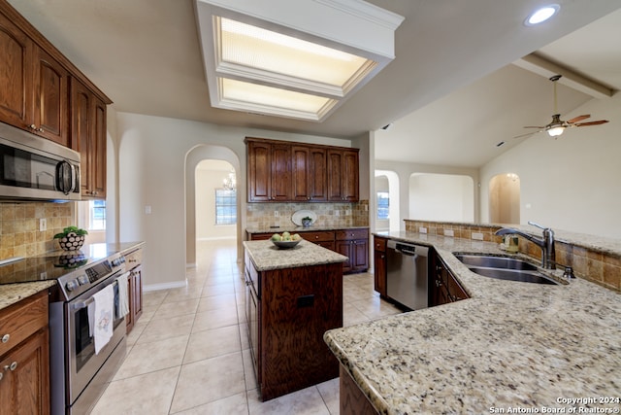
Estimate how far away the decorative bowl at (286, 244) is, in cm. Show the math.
Edges: (272, 242), (300, 241)
Physical span ≈ 25.2 cm
Apparent span = √((300 − 272)² + (242 − 241)²) = 28 px
Focal length ≈ 230 px
Depth = focal length × physical span / apparent span = 230 × 25.2 / 28 = 207.0 cm
